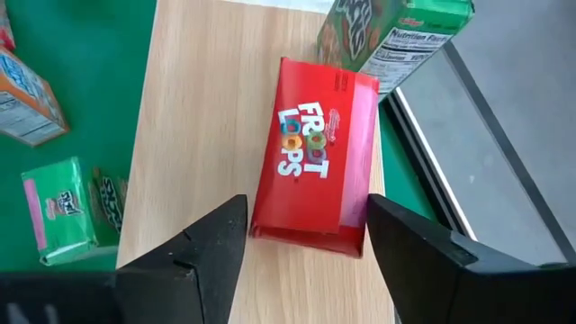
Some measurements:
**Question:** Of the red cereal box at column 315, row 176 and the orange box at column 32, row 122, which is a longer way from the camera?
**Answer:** The orange box

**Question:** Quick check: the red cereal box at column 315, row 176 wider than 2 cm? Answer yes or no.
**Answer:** Yes

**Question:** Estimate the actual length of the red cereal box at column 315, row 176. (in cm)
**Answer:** 6.9 cm

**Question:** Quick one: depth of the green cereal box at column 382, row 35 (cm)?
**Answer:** 15.3 cm

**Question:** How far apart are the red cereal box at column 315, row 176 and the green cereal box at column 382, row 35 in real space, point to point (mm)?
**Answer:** 94 mm

